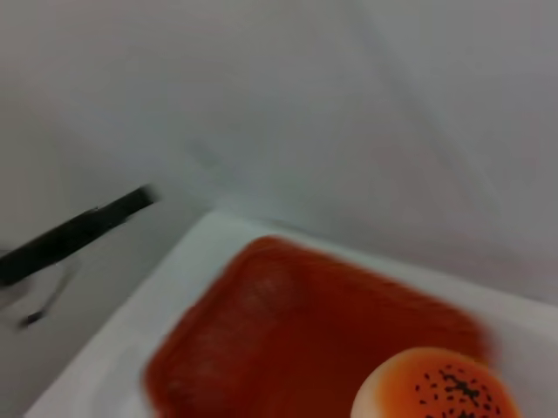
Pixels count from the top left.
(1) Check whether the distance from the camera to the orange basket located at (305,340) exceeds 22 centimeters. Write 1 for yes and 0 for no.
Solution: 1
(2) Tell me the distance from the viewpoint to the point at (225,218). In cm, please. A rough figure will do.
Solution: 78 centimeters.
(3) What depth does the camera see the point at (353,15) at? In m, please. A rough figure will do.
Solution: 0.32 meters.
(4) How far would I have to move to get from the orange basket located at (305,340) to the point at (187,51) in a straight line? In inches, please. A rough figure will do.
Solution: 12 inches.
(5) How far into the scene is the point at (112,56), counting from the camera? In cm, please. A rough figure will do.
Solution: 55 centimeters.
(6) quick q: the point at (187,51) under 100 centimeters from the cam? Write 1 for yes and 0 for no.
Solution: 1
